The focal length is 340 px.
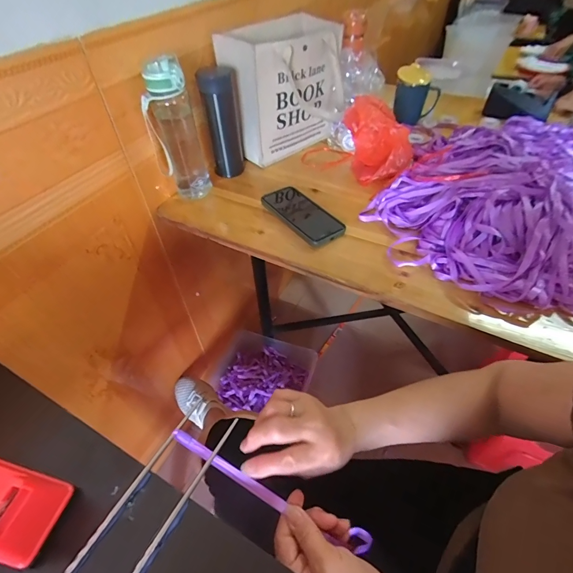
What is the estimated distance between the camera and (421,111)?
877mm

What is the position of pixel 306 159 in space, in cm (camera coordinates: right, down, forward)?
(4.5, -28.8, 76.8)

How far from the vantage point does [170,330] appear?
2.709 ft

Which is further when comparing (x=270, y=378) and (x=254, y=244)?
(x=270, y=378)

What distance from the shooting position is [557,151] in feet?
2.394

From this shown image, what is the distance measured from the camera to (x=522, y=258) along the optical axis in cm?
47.5

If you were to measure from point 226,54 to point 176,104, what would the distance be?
16.3cm

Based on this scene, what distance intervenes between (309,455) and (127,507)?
0.562 ft

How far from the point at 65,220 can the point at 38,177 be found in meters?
0.073

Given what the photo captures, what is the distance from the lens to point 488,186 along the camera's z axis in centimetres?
52.6

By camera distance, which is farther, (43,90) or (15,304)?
(15,304)

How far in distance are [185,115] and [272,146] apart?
0.201 metres

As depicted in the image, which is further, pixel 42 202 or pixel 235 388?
pixel 235 388

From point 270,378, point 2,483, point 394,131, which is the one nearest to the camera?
point 2,483

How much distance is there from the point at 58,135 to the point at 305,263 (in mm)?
389

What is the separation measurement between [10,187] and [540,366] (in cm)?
66.4

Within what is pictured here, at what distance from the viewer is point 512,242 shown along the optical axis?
492 millimetres

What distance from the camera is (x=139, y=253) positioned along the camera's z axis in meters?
0.662

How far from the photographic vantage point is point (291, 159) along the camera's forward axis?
2.524ft

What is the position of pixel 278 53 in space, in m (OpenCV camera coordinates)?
(-0.015, -0.425, 0.618)

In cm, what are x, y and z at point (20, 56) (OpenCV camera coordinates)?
(-31.1, -26.9, 39.9)

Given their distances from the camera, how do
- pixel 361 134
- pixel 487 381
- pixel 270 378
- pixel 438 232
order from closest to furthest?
1. pixel 487 381
2. pixel 438 232
3. pixel 361 134
4. pixel 270 378

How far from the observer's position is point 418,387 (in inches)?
16.65
